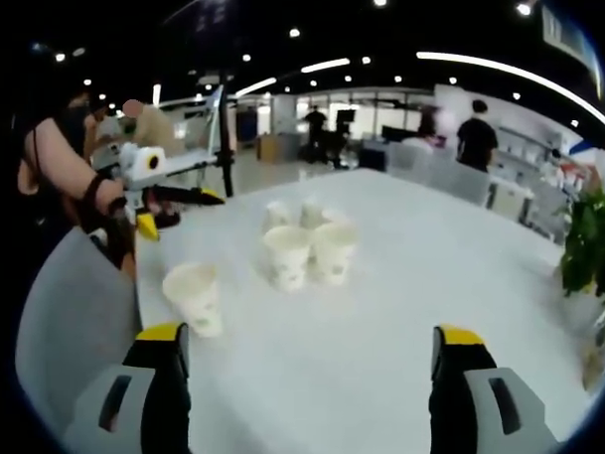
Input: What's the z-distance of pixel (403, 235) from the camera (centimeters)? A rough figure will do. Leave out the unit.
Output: 50
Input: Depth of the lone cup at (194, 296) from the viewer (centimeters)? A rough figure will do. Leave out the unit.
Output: 20
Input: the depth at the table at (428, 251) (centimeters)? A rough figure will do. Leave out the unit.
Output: 43
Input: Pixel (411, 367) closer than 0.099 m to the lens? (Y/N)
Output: N.
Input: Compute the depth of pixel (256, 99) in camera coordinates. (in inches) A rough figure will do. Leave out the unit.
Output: 196
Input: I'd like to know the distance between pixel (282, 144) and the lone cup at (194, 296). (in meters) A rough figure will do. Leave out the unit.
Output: 5.27
